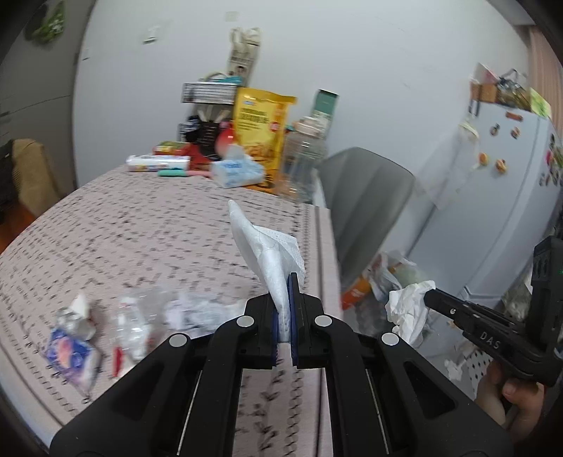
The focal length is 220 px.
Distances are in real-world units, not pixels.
distance point (364, 194) and point (434, 165)
~49.5 cm.

From where this photo was taken, how far away is point (302, 59)?
~76.3 cm.

In the actual world, point (152, 98) is how far from point (154, 218)?
~97.3 cm.

Which is the more distant of point (154, 218) and point (152, 98)?
Point (152, 98).

How far apart are point (381, 324) and point (302, 59) in real space, point to point?
~133.5 cm.

Out of point (381, 324) and point (176, 174), which one is the farther away?
Point (381, 324).

Please tell me the depth of point (364, 194) as seen from the camera.
~84.0 cm.

